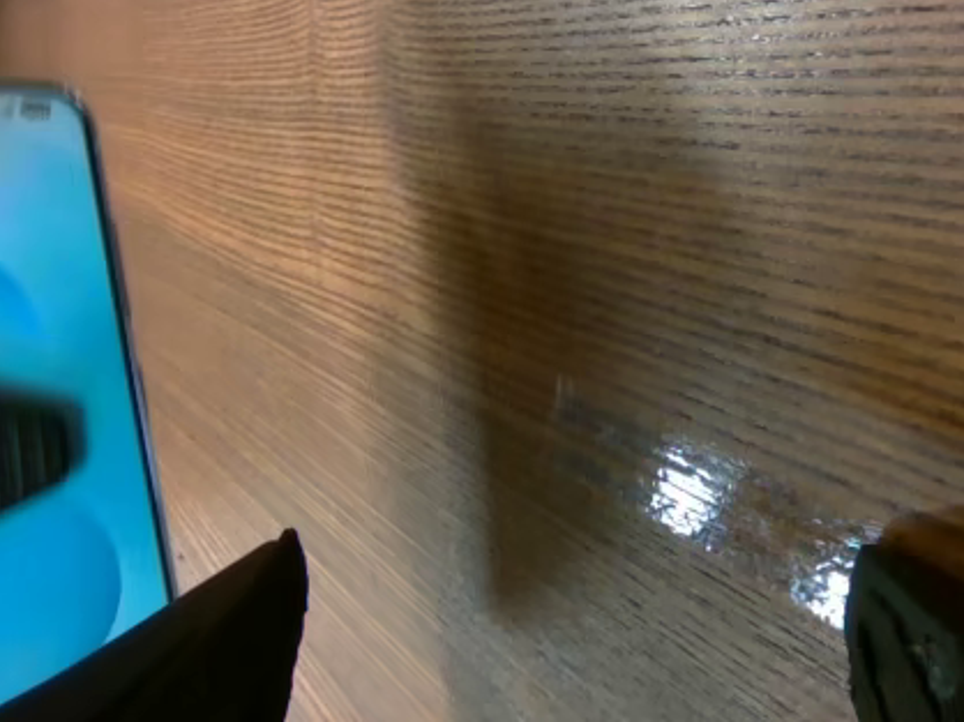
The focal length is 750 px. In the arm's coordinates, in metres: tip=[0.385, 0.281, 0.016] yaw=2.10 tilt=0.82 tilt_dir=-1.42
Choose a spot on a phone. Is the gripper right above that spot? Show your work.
Phone: pixel (10, 561)
Going straight down, the gripper lands at: (709, 512)
Gap right in the image ≈ -0.098 m
Gap up in the image ≈ -0.018 m
Image right, in the arm's axes = (cos(yaw), sin(yaw)) = (cos(2.10), sin(2.10)) = (-0.505, 0.863)
Image up, in the arm's axes = (-sin(yaw), cos(yaw)) = (-0.863, -0.505)
Move = gap right * image right + gap up * image up = -0.098 * (-0.505, 0.863) + (-0.018) * (-0.863, -0.505) = (0.065, -0.075) m
Goal = tip + move = (0.385, 0.281) + (0.065, -0.075) = (0.450, 0.206) m
Length of the move = sqrt(0.065^2 + (-0.075)^2) = 0.099 m
Lined up (within 0.02 m)? 0.099 >= 0.02, so no
